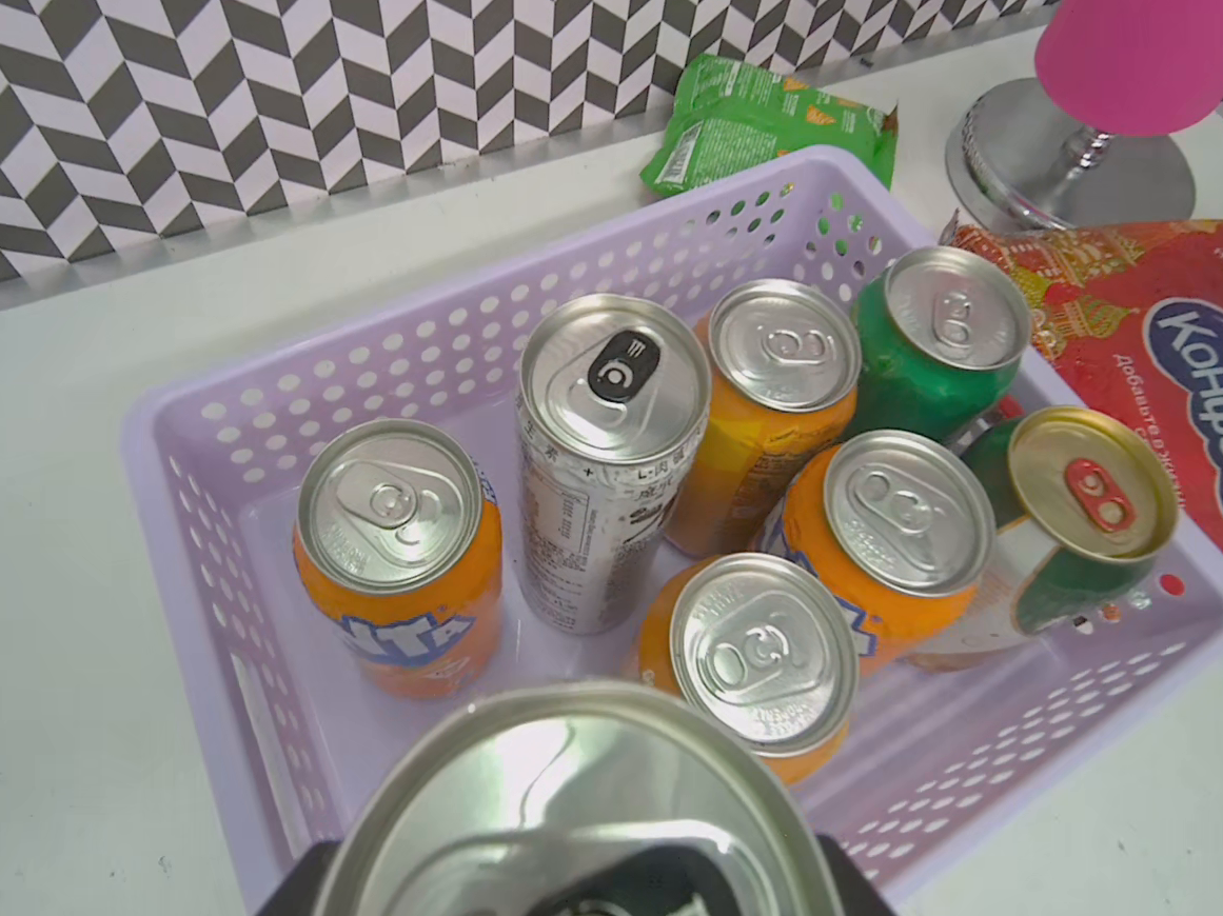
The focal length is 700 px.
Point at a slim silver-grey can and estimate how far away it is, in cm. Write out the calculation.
Pixel: (572, 874)
Opposite edges: (331, 861), (826, 861)
Apparent size = 826 − 331 = 495 px
True size ≈ 5.4 cm
Depth = focal length × true size ÷ apparent size = 700 × 5.4 ÷ 495 = 7.6 cm
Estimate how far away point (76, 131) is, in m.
0.346
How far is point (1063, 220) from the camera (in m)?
0.427
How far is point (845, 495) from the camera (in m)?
0.229
